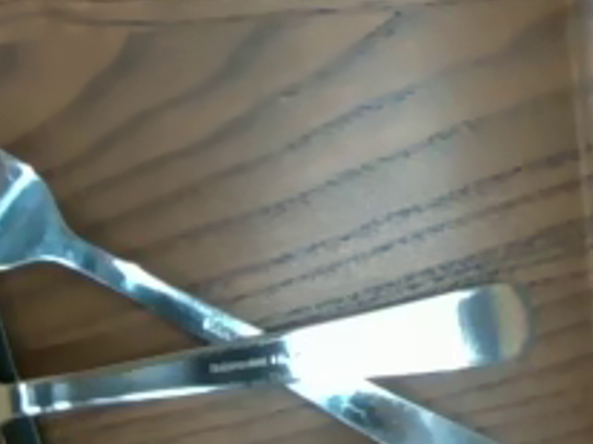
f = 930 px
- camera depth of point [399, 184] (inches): 8.9
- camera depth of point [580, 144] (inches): 9.0
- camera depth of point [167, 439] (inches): 8.7
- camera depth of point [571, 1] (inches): 9.1
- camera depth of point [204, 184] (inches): 8.8
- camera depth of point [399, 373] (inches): 8.7
